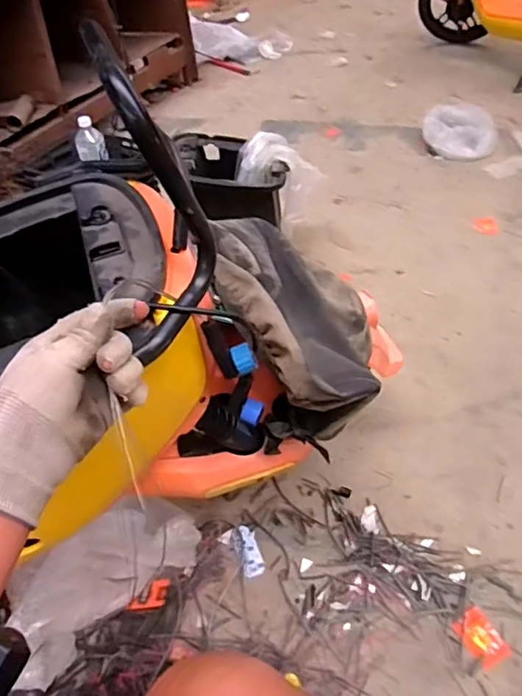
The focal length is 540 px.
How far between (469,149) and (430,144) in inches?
5.91

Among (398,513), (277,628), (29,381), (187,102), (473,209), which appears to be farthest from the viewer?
(187,102)

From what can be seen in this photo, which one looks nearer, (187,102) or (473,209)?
(473,209)

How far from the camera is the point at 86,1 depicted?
207.7 centimetres

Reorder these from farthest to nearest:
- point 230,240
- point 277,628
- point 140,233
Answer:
1. point 277,628
2. point 230,240
3. point 140,233

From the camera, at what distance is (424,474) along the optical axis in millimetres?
1044

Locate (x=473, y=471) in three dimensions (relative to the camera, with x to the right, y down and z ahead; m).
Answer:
(0.406, 0.235, 1.039)

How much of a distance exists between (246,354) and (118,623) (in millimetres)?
603

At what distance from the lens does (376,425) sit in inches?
43.64

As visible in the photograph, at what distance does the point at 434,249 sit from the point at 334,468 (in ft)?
2.672

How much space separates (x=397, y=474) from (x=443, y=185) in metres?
1.187

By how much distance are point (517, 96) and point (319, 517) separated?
2.150 meters

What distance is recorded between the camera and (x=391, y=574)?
0.917m

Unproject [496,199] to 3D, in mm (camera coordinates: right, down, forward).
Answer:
(763, -482, 1761)

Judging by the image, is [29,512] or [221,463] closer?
[29,512]

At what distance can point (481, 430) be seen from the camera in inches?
42.82

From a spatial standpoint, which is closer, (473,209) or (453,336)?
(453,336)

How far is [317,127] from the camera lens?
7.389ft

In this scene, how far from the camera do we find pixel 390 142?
2.122 m

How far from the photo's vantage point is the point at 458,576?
0.909 metres

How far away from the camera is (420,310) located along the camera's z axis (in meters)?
1.383

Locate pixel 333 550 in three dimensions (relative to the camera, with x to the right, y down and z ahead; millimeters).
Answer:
(128, 357, 958)

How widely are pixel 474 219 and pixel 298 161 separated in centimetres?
61.3
